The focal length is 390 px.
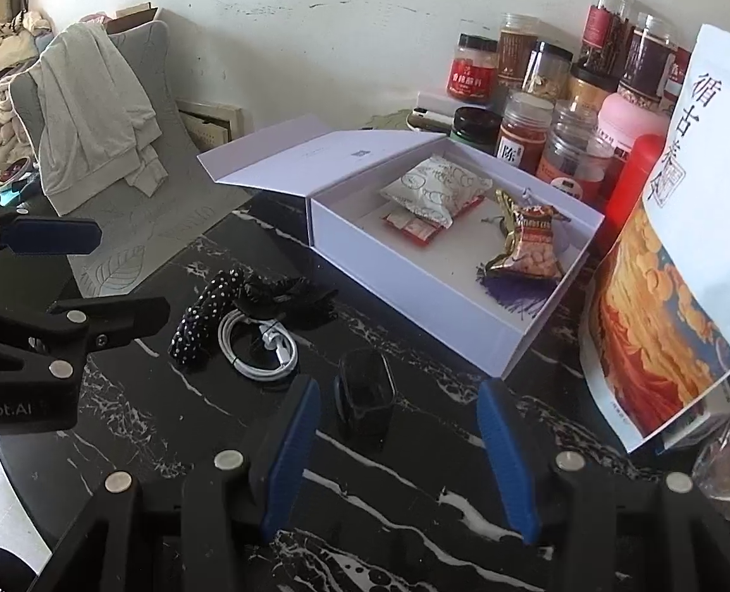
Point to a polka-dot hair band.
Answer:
[207, 313]

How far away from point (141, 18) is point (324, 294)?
108.8 centimetres

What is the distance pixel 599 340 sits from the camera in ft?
0.93

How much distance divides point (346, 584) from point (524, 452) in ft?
0.61

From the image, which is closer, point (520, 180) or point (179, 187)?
point (520, 180)

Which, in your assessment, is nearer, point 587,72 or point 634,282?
point 634,282

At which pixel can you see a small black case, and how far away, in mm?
[365, 395], 257 mm

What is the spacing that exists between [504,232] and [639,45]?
0.30m

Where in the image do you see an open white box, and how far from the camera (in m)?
[426, 275], 0.290 m

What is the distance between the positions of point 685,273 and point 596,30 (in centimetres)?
40.9

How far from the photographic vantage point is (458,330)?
0.971 feet

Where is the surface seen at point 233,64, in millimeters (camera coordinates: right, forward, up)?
(-341, 808, 571)

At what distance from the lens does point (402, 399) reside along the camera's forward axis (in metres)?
0.28

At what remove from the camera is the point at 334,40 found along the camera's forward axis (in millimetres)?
646

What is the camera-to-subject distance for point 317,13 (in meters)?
0.62

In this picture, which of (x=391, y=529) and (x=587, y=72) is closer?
(x=391, y=529)

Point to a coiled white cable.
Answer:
(261, 345)

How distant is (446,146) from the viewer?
0.47 metres

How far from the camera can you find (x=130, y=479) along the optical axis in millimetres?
69

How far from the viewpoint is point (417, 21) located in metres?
0.54

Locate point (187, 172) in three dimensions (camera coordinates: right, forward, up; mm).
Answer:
(-470, 907, 317)
